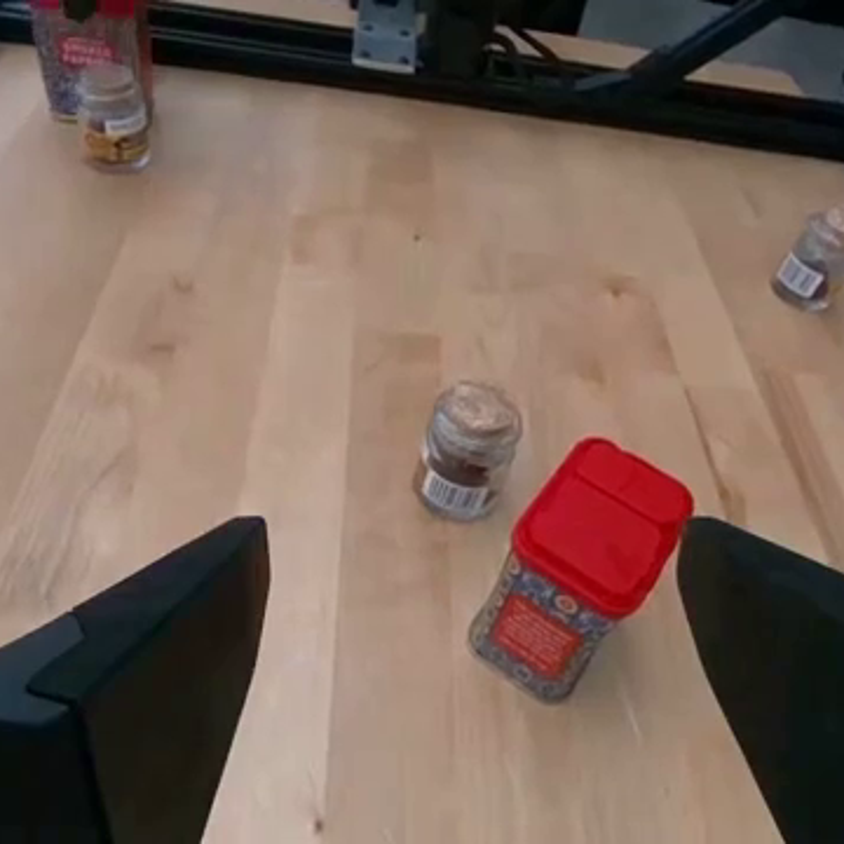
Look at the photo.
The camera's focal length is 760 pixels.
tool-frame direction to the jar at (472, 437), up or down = Down.
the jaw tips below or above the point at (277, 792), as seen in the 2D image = Above.
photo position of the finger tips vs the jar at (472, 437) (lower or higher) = Lower.
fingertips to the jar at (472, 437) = 20.4 centimeters.
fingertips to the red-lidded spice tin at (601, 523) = 15.8 centimeters.
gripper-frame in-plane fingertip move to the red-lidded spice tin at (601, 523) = Right 5.6 centimeters; down 6.2 centimeters.
